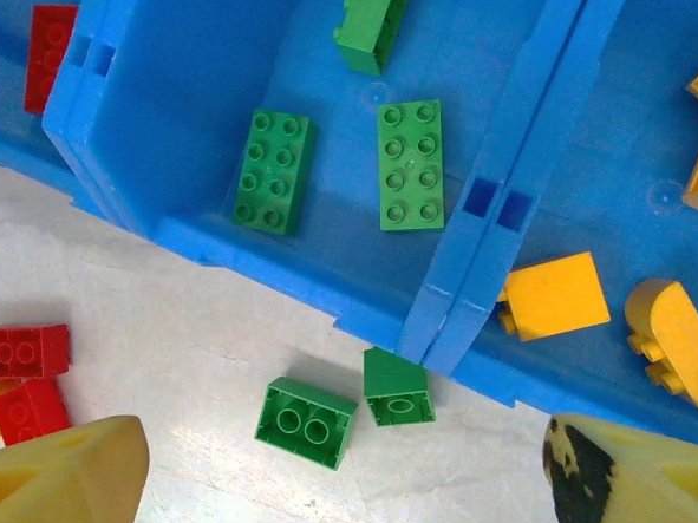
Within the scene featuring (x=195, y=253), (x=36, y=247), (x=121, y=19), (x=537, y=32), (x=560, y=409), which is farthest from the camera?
(x=36, y=247)

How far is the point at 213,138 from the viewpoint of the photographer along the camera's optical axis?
0.24m

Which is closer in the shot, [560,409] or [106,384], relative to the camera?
[560,409]

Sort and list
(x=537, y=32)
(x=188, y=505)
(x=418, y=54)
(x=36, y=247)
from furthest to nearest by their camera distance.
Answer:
(x=36, y=247)
(x=188, y=505)
(x=418, y=54)
(x=537, y=32)

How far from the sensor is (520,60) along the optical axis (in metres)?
0.14

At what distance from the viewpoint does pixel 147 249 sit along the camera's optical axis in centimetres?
28.7

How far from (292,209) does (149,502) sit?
208 millimetres

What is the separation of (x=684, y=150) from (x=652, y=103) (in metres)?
0.03

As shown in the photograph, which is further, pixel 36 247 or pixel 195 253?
pixel 36 247

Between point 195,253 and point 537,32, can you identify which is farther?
point 195,253

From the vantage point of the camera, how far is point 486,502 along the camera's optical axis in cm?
24.5

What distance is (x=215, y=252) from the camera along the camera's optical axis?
0.22 meters

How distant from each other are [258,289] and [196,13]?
0.14 meters

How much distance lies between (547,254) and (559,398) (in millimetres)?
79

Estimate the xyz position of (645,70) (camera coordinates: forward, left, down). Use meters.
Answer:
(0.229, -0.145, -0.094)

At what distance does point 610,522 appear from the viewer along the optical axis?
0.239 feet

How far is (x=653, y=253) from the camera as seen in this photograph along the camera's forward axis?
0.747 feet

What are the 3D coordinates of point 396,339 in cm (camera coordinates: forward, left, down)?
(20.0, -2.0, 3.4)

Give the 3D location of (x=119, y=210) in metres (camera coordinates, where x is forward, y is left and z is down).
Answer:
(0.206, 0.104, -0.023)

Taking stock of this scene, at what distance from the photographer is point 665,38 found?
0.23m

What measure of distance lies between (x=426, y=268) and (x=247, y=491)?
170mm

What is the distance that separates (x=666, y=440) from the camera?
78 mm

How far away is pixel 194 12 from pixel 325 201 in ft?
0.37
